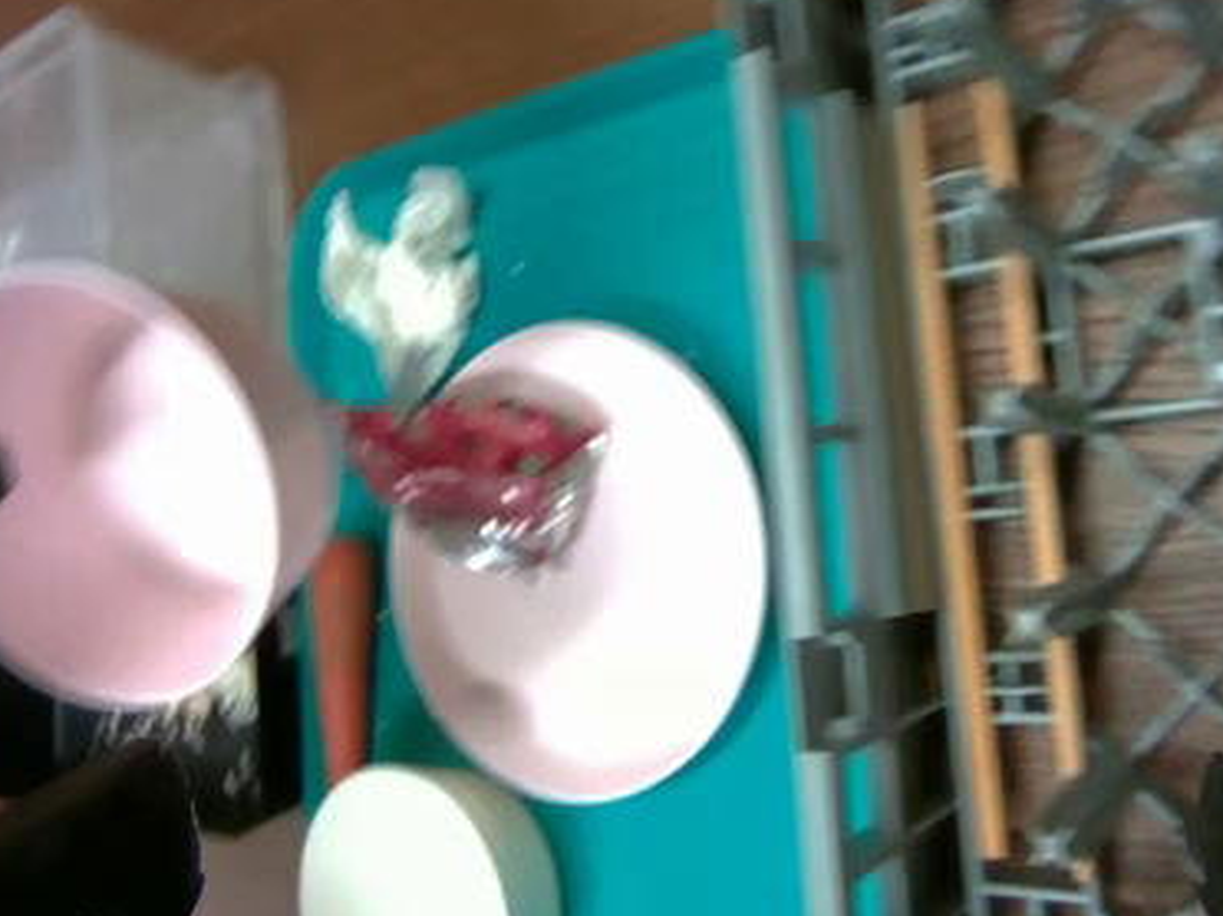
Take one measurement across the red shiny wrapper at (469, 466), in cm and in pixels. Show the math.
Real size ≈ 6.6 cm
Edges: (465, 561), (473, 399)
Size in the image = √((473 - 465)² + (561 - 399)²) = 162 px
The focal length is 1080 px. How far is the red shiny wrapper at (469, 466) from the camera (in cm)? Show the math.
Distance from the camera = focal length × real size / size in the image = 1080 × 6.6 / 162 = 44.0 cm
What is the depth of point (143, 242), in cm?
49.0
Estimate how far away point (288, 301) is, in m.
0.546
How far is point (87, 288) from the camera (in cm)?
28.8
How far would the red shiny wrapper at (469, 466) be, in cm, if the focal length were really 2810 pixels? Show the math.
Distance from the camera = focal length × real size / size in the image = 2810 × 6.6 / 162 = 114.5 cm
